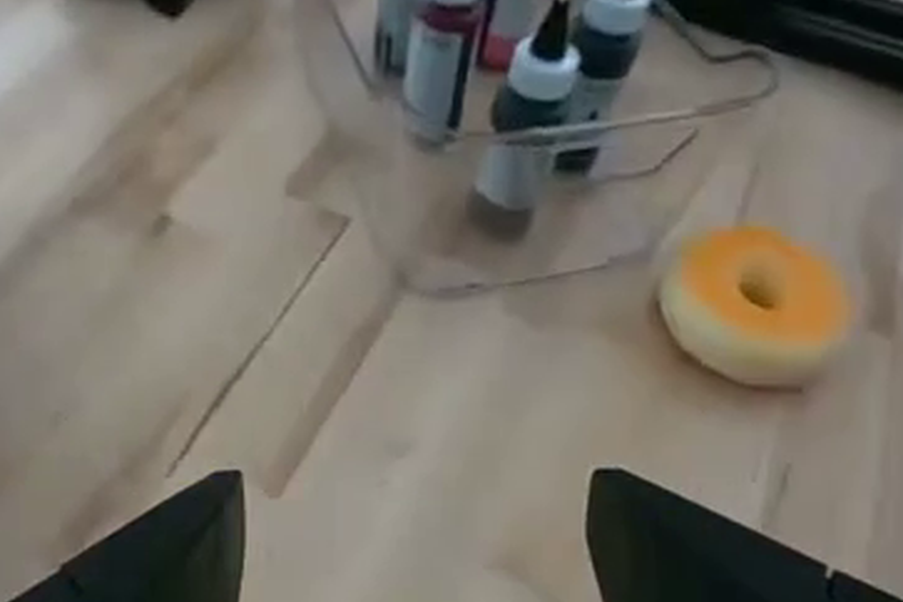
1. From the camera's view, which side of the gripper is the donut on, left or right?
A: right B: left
A
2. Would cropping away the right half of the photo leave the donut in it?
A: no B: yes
A
